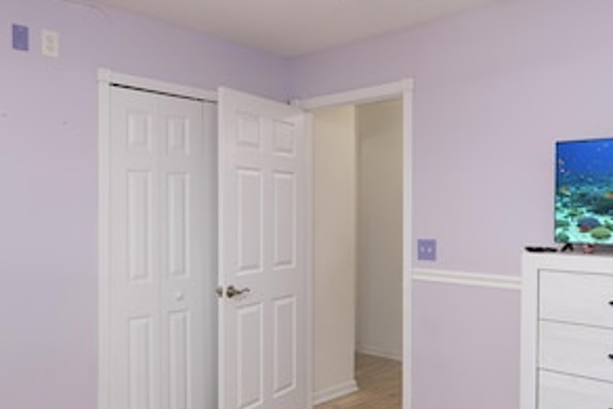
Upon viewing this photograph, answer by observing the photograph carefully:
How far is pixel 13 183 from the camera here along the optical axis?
264cm

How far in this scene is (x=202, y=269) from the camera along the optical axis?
339 centimetres

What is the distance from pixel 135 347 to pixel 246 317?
25.4 inches

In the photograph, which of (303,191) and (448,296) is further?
(303,191)

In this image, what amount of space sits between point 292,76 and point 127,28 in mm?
1255

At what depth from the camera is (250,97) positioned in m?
3.38

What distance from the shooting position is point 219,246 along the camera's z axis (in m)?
3.16

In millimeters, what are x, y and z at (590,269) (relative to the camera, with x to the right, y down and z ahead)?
(1078, 252, 2198)

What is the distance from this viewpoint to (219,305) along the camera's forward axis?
124 inches

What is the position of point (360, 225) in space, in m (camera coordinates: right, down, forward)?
(0.52, 0.22, 5.69)

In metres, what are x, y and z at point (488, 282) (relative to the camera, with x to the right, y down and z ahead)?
(0.93, 0.41, 2.97)

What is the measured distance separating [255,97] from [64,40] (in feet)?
3.48

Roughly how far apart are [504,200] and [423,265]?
59 centimetres

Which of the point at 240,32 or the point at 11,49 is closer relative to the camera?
the point at 11,49

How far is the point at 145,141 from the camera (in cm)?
315

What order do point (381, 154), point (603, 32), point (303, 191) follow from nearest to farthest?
1. point (603, 32)
2. point (303, 191)
3. point (381, 154)

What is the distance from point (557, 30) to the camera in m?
2.80

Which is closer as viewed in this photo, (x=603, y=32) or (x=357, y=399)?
(x=603, y=32)

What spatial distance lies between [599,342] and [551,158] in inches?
38.2

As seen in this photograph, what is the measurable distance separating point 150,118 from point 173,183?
377 mm

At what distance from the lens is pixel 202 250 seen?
340cm

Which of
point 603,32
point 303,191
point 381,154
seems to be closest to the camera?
point 603,32

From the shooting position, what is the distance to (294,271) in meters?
3.72
